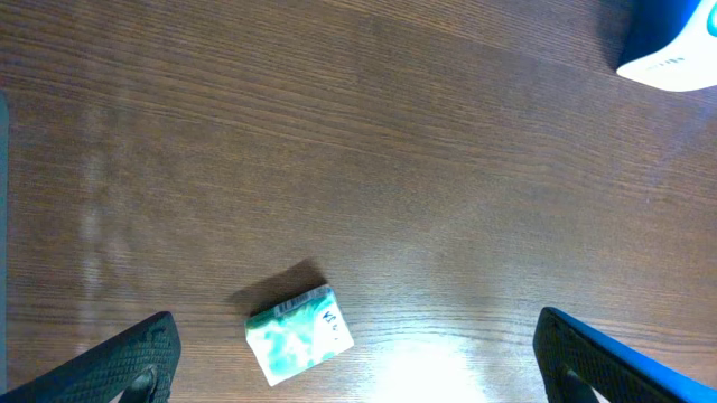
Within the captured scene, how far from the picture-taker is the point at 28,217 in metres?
0.25

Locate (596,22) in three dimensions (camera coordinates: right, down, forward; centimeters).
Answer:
(21.2, -16.0, 32.1)

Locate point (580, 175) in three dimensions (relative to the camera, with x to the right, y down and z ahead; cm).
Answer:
(21.3, -2.6, 34.7)

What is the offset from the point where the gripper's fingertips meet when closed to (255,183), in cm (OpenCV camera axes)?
(-7.9, -4.8, 18.7)

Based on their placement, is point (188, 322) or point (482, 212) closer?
point (188, 322)

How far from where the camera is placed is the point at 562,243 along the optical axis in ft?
1.17

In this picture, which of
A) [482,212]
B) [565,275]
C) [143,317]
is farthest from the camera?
[565,275]

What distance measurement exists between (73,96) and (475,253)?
33.8cm

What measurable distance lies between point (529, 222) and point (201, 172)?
292 mm

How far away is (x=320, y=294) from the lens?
0.956ft

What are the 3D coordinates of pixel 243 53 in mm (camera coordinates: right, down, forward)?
(-84, -108, 263)

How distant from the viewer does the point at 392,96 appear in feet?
0.96

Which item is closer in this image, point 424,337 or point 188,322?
point 188,322

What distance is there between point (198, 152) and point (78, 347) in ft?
0.58

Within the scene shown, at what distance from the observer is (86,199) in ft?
0.85

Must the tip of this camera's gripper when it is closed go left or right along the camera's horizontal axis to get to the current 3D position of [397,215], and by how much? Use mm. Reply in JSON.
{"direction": "right", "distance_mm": 34}

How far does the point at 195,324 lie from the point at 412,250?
0.19 metres

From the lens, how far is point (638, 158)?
0.36m

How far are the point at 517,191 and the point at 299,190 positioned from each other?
0.20 m

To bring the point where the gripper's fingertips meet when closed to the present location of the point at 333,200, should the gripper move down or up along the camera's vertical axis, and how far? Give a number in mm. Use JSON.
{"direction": "up", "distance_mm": 34}

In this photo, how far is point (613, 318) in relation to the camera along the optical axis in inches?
15.46

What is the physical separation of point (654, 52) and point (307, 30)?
280 mm

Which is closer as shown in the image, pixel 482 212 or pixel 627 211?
pixel 482 212

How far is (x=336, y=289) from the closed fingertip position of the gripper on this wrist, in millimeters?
223

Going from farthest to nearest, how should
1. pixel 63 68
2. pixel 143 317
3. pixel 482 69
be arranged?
pixel 482 69 > pixel 143 317 > pixel 63 68

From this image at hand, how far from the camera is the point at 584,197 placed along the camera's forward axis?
35.3 centimetres

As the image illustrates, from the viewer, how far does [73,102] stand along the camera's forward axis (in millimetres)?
245
